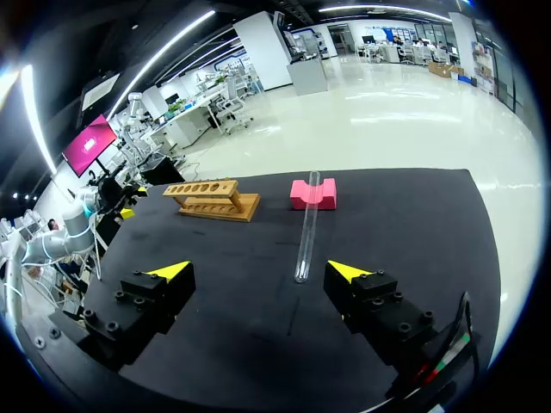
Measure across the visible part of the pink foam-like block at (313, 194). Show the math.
Real size ≈ 8.0 cm
Endpoints: (290, 194), (336, 194)
Size in the image = 336 - 290 = 46 px
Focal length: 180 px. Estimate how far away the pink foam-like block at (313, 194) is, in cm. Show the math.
Distance = focal length * real size / size in the image = 180 * 8.0 / 46 = 31.3 cm
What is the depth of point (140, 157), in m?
2.610
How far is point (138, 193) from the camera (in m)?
0.475
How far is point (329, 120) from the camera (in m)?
2.183
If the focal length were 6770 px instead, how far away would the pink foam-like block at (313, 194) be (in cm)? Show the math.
Distance = focal length * real size / size in the image = 6770 * 8.0 / 46 = 1177.4 cm
